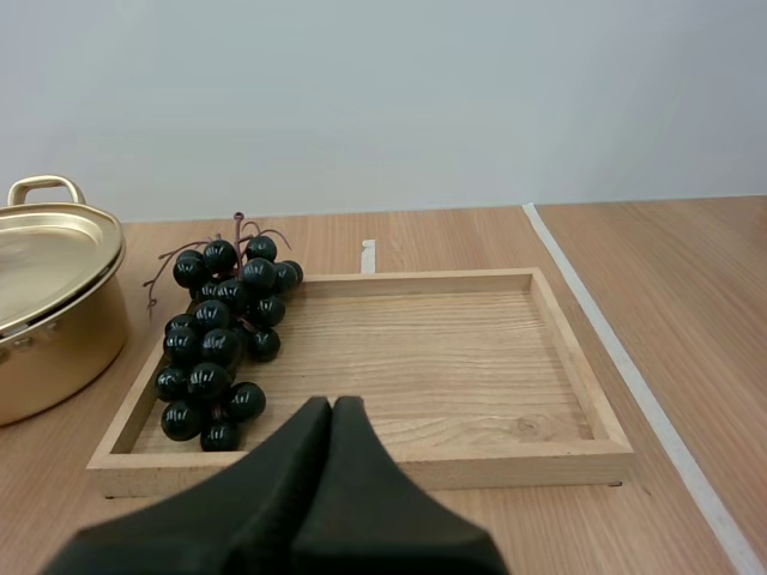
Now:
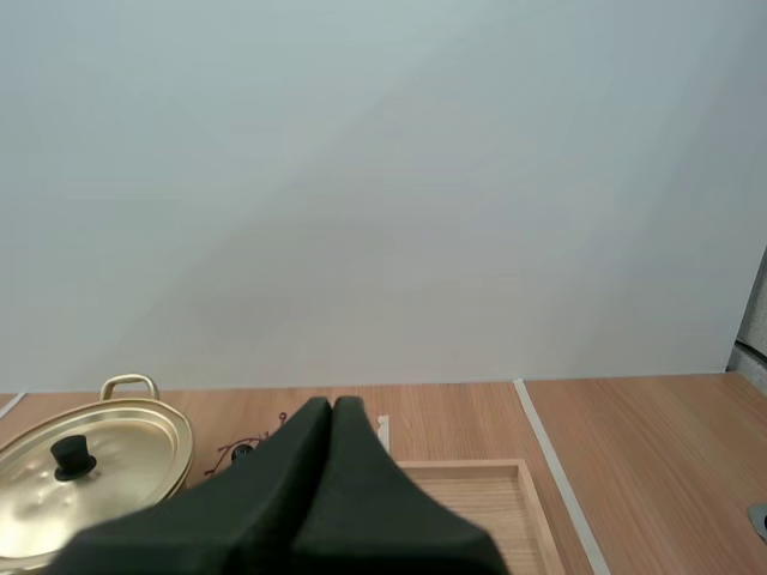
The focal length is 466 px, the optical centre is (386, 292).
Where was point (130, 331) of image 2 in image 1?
[53, 145]
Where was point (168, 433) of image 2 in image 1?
[93, 235]
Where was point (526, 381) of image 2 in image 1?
[537, 206]
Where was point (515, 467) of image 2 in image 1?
[529, 277]
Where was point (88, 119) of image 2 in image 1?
out of view
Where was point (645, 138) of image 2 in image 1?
out of view
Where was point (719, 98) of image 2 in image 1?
out of view
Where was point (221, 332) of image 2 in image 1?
[167, 144]
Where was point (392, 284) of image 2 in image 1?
[376, 72]
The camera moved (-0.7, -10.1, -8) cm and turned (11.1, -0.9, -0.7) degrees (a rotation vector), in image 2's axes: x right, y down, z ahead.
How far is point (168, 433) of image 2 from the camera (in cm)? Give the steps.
Match in image 1: (93, 235)
Lens distortion: small
Corrected for the turn = (93, 235) rotated by (-11.1, 0.9, 0.7) degrees = (105, 322)
Shift in y = 322 - 433 = -111 px
Pixels from centre = 322 - 292 = 30 px
Depth = (focal length * move down - pixels from centre * move ahead) / shift = (466 * (-10.1) - 30 * (-8)) / (-111) = (-4706.6 - (-240)) / (-111) = -4466.6 / (-111) = 40.2 cm
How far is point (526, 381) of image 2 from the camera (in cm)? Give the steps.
Match in image 1: (537, 206)
Lens distortion: small
Corrected for the turn = (537, 206) rotated by (-11.1, 0.9, 0.7) degrees = (543, 299)
Shift in y = 299 - 381 = -82 px
Pixels from centre = 299 - 292 = 7 px
Depth = (focal length * move down - pixels from centre * move ahead) / shift = (466 * (-10.1) - 7 * (-8)) / (-82) = (-4706.6 - (-56)) / (-82) = -4650.6 / (-82) = 56.7 cm
